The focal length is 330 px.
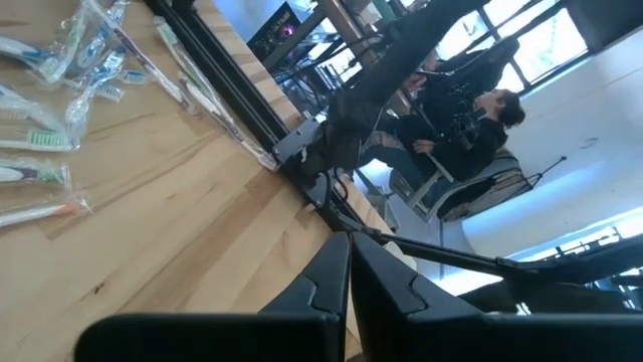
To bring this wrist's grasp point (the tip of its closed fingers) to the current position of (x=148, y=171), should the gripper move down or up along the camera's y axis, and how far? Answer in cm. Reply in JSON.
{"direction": "up", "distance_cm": 3.3}

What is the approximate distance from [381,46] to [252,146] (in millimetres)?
1388

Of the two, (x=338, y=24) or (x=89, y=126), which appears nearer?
(x=89, y=126)

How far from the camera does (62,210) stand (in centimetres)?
27.1

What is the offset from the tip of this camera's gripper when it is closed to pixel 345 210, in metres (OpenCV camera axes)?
(0.030, 0.031, 0.504)

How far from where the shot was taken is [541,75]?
3990 millimetres

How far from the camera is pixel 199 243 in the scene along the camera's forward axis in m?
0.358

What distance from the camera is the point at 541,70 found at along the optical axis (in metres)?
3.976

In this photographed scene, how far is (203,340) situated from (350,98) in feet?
1.519

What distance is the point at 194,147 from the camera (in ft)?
1.385

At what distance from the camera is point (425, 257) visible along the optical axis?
0.547 metres

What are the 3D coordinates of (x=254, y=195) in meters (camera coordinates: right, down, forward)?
(-0.099, 0.016, 0.466)

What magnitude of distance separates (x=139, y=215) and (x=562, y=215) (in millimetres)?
4810

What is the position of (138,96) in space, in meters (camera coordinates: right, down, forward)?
(-0.225, -0.107, 0.391)

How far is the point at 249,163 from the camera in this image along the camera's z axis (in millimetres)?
490

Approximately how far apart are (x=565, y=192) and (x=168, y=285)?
4800mm

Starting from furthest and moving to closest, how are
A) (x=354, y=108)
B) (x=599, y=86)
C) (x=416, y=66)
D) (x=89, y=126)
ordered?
1. (x=599, y=86)
2. (x=354, y=108)
3. (x=416, y=66)
4. (x=89, y=126)

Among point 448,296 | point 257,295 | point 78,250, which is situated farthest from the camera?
point 257,295

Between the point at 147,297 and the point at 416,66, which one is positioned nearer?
the point at 147,297

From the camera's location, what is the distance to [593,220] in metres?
3.795

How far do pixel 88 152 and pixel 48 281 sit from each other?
0.127 meters

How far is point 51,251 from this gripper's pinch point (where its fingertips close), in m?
0.267

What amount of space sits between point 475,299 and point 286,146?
0.414 meters

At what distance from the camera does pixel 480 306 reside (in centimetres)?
55.1

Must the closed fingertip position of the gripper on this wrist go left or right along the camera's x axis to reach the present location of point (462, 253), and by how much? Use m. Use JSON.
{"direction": "right", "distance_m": 0.219}

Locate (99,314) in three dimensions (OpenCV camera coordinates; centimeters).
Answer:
(-17.8, 10.4, 25.7)

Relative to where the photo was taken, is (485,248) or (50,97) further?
(485,248)
